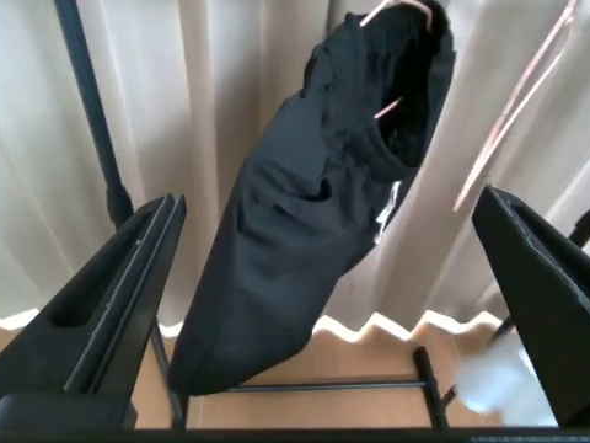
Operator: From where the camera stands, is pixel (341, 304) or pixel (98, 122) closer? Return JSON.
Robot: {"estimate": "pixel (98, 122)"}
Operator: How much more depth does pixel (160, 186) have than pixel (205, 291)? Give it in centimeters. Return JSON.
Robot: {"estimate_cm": 46.7}
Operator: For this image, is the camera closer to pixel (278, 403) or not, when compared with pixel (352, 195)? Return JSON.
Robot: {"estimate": false}
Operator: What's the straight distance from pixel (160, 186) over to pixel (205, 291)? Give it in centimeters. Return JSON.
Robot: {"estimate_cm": 53.3}
